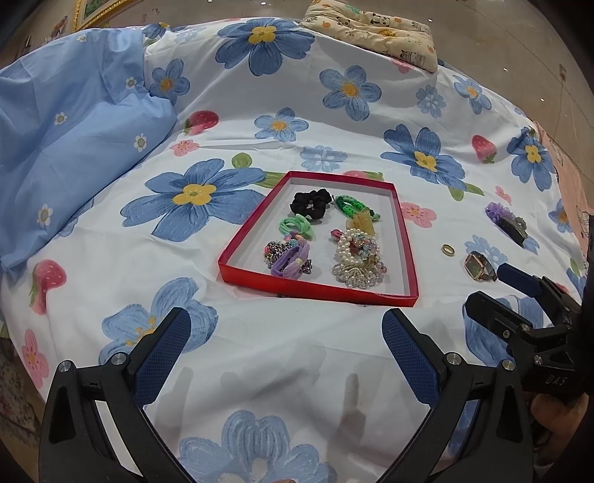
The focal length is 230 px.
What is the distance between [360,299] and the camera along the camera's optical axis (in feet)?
0.660

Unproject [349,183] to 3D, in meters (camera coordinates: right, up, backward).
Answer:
(0.124, 0.120, -0.428)

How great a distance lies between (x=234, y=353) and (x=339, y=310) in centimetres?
9.3

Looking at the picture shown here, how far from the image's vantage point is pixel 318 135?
55.6cm

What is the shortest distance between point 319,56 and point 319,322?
25.44 inches

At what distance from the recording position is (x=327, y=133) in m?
0.560

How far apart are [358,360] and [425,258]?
209 millimetres

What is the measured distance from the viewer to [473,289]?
224 mm

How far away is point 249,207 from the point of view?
1.187 feet

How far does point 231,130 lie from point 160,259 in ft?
1.509

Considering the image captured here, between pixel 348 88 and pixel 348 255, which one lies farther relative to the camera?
pixel 348 88

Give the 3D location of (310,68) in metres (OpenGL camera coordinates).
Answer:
(0.065, 0.475, -0.482)

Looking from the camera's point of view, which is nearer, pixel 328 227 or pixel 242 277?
pixel 242 277

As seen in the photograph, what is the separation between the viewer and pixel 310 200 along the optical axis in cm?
37.7

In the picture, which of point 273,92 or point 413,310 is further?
point 273,92

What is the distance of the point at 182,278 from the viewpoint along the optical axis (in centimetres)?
20.4

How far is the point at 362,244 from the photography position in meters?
0.265

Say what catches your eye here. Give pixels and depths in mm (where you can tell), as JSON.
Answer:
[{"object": "purple hair clip", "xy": [506, 221]}, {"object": "shallow red tray", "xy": [316, 289], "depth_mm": 212}, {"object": "wristwatch", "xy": [479, 266], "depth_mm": 235}, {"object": "gold ring", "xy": [448, 249]}, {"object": "light blue pillow", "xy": [63, 148]}, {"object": "pearl bracelet", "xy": [355, 247]}]
